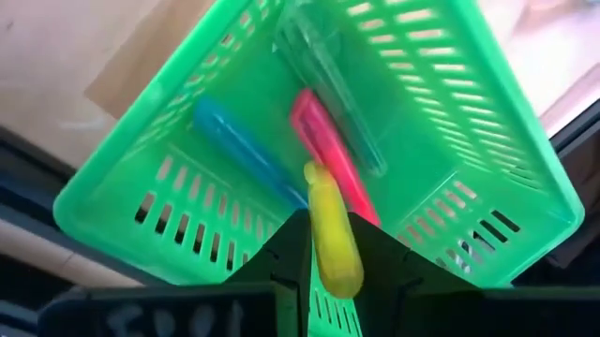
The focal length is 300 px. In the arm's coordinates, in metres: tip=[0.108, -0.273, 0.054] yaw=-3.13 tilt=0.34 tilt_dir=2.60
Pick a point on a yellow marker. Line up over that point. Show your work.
Yellow marker: at (334, 229)
Spot straight below the gripper: (300, 172)
Error right in the picture ≈ -0.007 m (measured in the arm's xy plane; from this camera angle, the point appears right of the landing spot)
Error up in the picture ≈ 0.013 m (measured in the arm's xy plane; from this camera angle, the point appears below the landing spot)
Picture right, in the arm's axes = (cos(yaw), sin(yaw)) = (cos(-3.13), sin(-3.13)) = (-1.000, -0.012)
Picture up, in the arm's axes = (-sin(yaw), cos(yaw)) = (0.012, -1.000)
Move = error right × picture right + error up × picture up = -0.007 × (-1.000, -0.012) + 0.013 × (0.012, -1.000) = (0.007, -0.013) m
New position = tip + move = (0.108, -0.273) + (0.007, -0.013) = (0.115, -0.286) m
Length of the move = √(0.007² + (-0.013)²) = 0.015 m
Lined up already (within 0.02 m)? 0.015 < 0.02, so yes
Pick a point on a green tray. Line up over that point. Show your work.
Green tray: at (450, 103)
Spot straight below the gripper: (300, 172)
Error right in the picture ≈ 0.051 m
Error up in the picture ≈ 0.035 m
Picture right, in the arm's axes = (cos(yaw), sin(yaw)) = (cos(-3.13), sin(-3.13)) = (-1.000, -0.012)
Picture up, in the arm's axes = (-sin(yaw), cos(yaw)) = (0.012, -1.000)
Move = error right × picture right + error up × picture up = 0.051 × (-1.000, -0.012) + 0.035 × (0.012, -1.000) = (-0.051, -0.036) m
New position = tip + move = (0.108, -0.273) + (-0.051, -0.036) = (0.057, -0.309) m
Length of the move = √((-0.051)² + (-0.036)²) = 0.062 m
Lined up already (within 0.02 m)? 0.062 ≥ 0.02, so no
